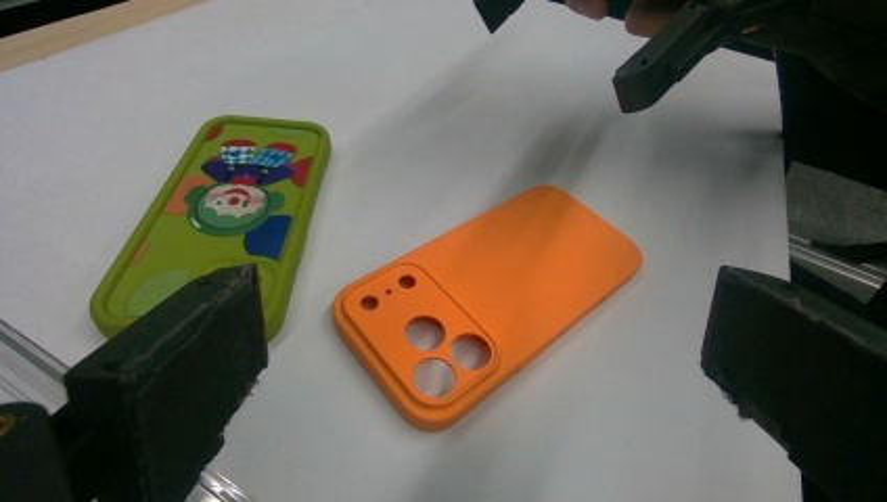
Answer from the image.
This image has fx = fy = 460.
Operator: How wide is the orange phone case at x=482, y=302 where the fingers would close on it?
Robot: I'd estimate 3.0in.
